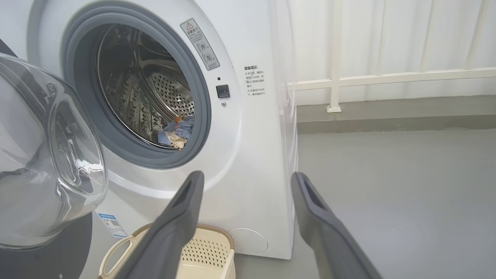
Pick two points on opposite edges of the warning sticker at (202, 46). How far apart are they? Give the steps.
Actual size: about 8.0 cm
Endpoints: (186, 21), (215, 67)
Size in pixels = sqrt((215 - 186)^2 + (67 - 21)^2) = 54 px
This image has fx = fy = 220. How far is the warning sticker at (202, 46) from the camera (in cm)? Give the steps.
Depth = focal length * actual size / size in pixels = 220 * 8.0 / 54 = 32.6 cm
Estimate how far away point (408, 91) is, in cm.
103.9
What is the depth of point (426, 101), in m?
1.004
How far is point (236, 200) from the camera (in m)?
0.470
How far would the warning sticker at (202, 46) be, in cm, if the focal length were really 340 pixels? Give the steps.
Depth = focal length * actual size / size in pixels = 340 * 8.0 / 54 = 50.4 cm
